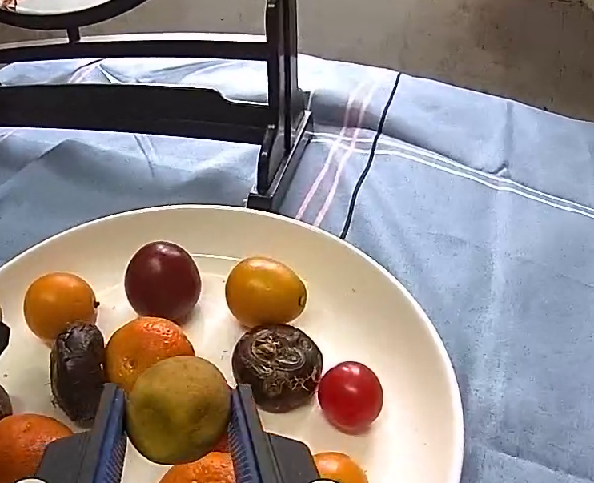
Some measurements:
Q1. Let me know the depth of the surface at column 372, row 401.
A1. 8.1in

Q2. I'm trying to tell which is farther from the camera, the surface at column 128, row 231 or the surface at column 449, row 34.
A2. the surface at column 449, row 34

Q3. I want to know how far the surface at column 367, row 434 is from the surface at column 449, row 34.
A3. 35.8in

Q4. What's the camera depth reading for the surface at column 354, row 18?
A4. 37.4in

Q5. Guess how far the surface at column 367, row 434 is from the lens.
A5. 8.4in

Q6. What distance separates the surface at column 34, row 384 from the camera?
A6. 8.6in

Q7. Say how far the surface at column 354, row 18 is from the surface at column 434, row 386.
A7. 35.8in

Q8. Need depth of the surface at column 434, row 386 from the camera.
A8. 8.3in

